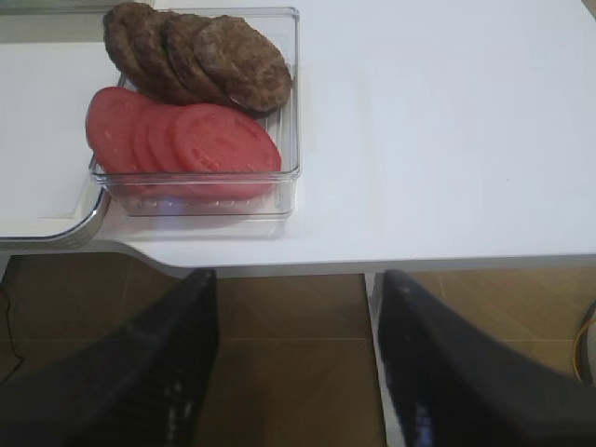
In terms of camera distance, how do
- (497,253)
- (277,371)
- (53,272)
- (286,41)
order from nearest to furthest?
(497,253), (286,41), (277,371), (53,272)

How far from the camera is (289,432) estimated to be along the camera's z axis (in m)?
1.05

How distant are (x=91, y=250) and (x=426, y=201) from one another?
0.781 ft

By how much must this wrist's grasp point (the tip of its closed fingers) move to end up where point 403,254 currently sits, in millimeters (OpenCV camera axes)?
(70, 5, 184)

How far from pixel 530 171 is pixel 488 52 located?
0.15 meters

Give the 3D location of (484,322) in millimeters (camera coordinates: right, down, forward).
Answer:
(477, 294, 1186)

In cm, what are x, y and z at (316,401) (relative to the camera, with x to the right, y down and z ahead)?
(3.7, 45.7, 108.4)

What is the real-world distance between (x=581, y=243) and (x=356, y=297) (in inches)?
37.39

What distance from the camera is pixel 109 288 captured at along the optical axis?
122.9 cm

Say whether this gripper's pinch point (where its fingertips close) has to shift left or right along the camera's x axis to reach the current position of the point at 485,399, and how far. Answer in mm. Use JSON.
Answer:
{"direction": "right", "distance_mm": 25}

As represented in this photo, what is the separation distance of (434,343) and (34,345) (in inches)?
51.15

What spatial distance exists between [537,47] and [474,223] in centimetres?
23.0

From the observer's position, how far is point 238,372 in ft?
3.71

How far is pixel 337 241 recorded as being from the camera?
31.3 cm

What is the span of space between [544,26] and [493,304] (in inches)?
35.78

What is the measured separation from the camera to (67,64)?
16.73 inches

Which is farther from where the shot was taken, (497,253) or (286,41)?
(286,41)

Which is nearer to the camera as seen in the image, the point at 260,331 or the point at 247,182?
the point at 247,182

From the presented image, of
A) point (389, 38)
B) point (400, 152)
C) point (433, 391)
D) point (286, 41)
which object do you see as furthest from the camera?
point (389, 38)

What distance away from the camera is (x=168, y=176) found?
28.4cm

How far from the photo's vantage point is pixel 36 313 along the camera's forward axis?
119.1 centimetres

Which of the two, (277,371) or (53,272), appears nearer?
(277,371)

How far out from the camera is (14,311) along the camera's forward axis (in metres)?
1.20

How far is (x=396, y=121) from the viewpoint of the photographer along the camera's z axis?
38.2cm

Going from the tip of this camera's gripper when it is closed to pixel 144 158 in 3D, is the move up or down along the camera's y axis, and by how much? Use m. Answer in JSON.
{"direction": "up", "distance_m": 0.058}

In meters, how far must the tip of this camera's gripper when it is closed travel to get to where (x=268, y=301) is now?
1.14

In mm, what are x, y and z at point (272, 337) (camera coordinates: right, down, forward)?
(-73, 333, 1180)
